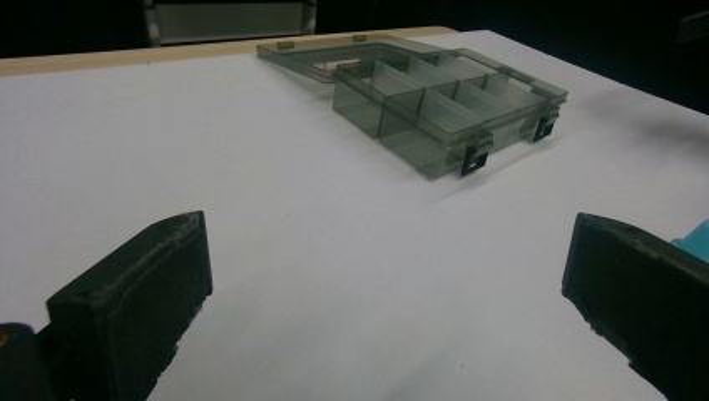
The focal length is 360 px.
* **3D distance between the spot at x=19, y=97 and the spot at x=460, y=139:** 0.336 m
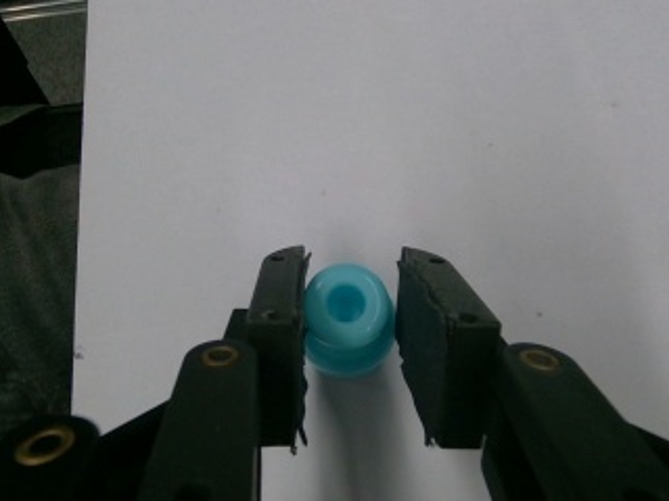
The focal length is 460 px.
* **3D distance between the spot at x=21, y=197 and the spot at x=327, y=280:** 0.242 m
